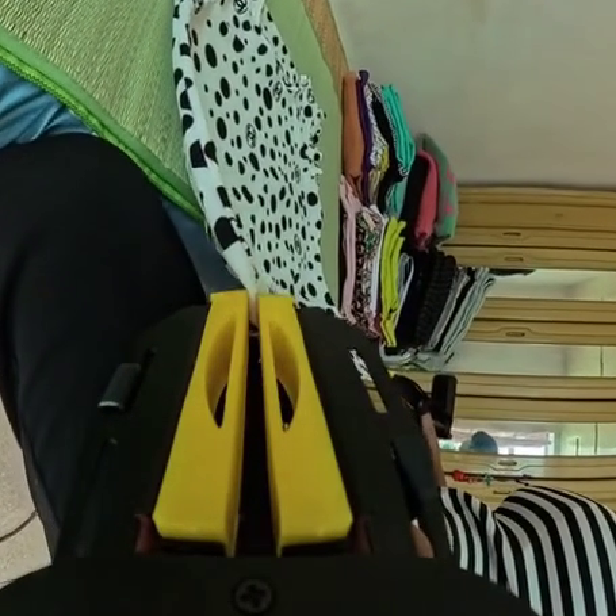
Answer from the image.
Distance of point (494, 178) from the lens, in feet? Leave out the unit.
10.1
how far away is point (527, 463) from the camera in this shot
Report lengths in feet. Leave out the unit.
8.3
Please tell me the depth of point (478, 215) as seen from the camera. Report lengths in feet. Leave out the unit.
10.1
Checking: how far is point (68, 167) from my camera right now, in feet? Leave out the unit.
1.2
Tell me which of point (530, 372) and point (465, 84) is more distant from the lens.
point (530, 372)
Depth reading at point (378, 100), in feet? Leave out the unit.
6.1
